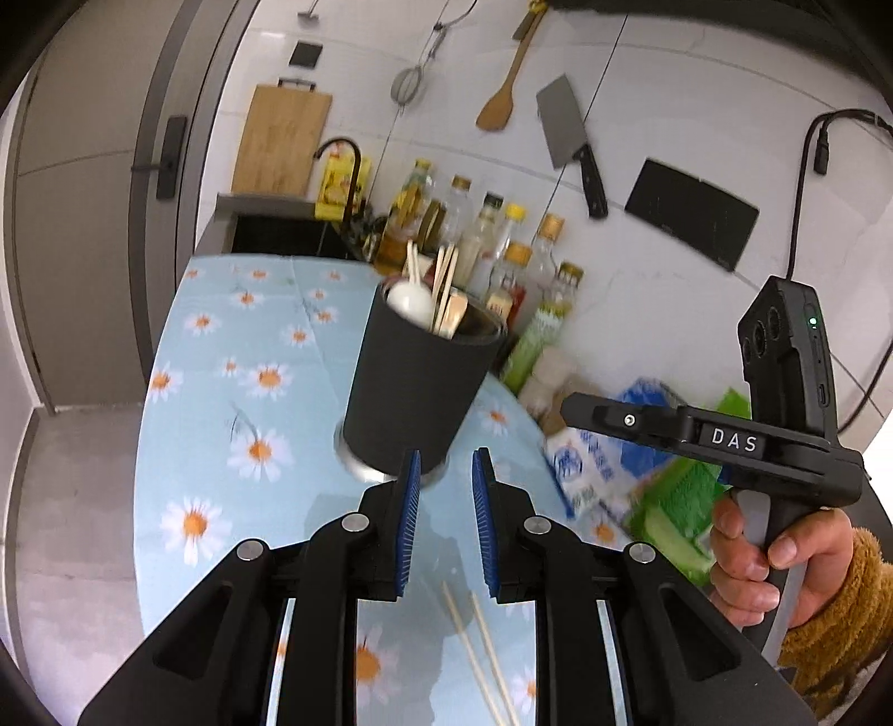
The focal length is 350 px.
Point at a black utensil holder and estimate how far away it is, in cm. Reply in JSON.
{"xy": [416, 386], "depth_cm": 24.6}
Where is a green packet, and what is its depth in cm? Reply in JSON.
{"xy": [676, 509], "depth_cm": 30.4}
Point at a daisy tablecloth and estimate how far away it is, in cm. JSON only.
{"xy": [224, 391], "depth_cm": 31.5}
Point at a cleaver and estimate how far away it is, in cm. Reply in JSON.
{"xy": [572, 140], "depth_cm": 42.2}
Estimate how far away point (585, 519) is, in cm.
34.7
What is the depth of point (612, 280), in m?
0.423
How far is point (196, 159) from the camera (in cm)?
69.7
